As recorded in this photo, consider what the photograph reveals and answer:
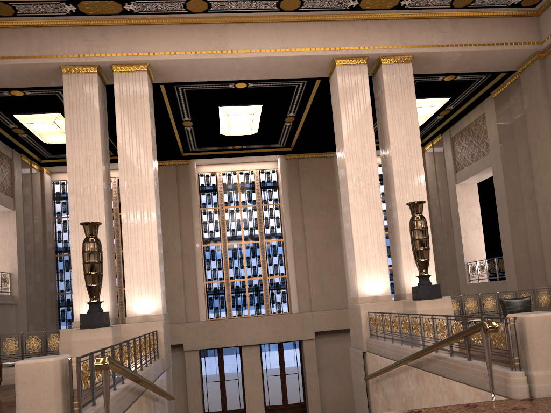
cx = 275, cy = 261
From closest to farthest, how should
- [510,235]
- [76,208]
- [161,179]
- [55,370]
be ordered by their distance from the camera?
[55,370] → [76,208] → [510,235] → [161,179]

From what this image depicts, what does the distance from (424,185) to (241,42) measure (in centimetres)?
498

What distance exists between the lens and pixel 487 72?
38.5 feet

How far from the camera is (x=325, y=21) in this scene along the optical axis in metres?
10.3

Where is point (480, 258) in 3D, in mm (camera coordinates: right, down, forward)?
(6622, -81, 15334)

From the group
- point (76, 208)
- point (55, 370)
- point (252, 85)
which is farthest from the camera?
point (252, 85)

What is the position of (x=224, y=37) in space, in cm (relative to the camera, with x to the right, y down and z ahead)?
(-108, -472, 1003)

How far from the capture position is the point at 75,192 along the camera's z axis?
31.5ft

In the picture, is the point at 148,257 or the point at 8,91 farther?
the point at 8,91

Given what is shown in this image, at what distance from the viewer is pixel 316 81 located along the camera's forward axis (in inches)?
464

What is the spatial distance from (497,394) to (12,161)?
1445 centimetres

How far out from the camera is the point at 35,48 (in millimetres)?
9626

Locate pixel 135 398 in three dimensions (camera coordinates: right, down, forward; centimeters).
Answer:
(-187, 183, 631)

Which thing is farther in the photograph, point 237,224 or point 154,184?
point 237,224

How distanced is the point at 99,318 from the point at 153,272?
1.83 m

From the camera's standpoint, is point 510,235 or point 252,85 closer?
point 252,85

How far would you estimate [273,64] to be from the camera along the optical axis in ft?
34.3

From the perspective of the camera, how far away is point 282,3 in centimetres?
975

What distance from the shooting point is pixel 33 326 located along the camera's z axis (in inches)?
579

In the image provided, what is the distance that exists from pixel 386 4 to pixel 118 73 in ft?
19.2

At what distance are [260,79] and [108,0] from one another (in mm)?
3538

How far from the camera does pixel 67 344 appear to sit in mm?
9032

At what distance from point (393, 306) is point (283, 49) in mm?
5915
